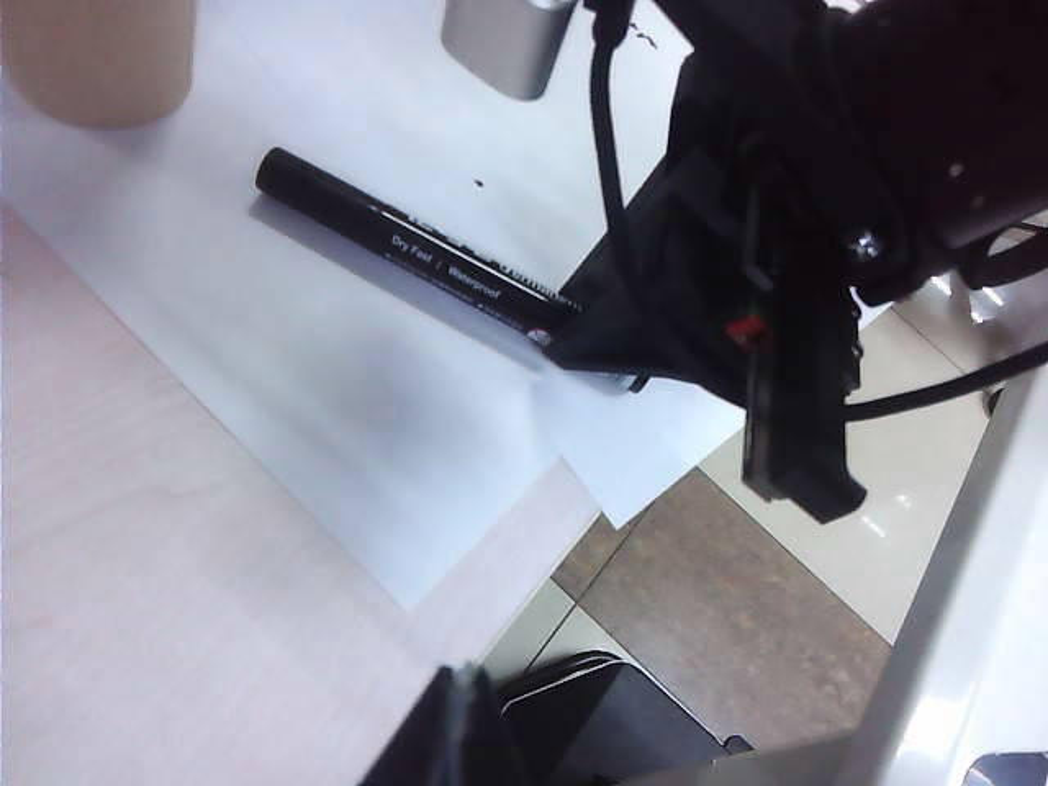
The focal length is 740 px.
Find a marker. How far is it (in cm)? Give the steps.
Position in the image: (393, 246)
Edge pixels: (261, 166), (559, 324)
Size in the image = √((559 − 261)² + (324 − 166)²) = 337 px
Physical size ≈ 10.3 cm
Depth = focal length × physical size ÷ size in the image = 740 × 10.3 ÷ 337 = 22.6 cm
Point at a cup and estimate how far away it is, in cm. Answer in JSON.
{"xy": [100, 56], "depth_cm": 20.0}
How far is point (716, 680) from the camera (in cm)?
100.1
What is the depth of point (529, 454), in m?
0.231
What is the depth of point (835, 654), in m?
1.077
